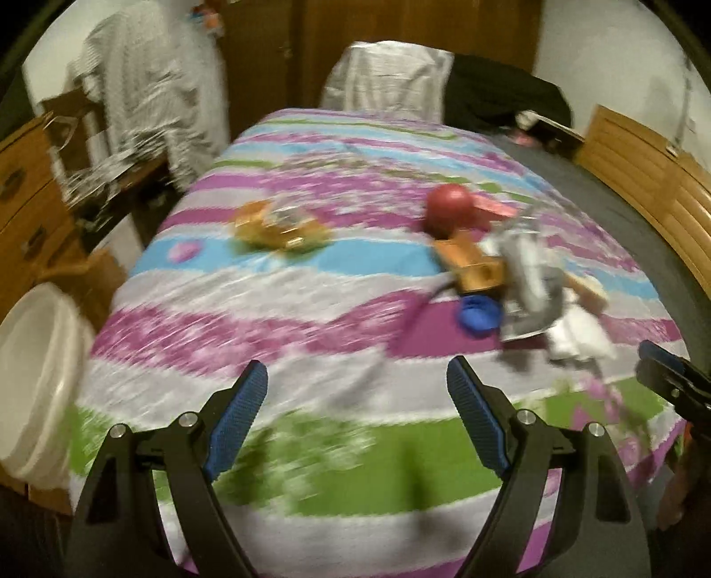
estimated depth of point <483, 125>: 1.325m
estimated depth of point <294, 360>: 0.174m
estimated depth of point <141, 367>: 0.154m
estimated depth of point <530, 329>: 0.184m
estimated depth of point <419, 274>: 0.264m
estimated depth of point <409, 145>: 0.634m
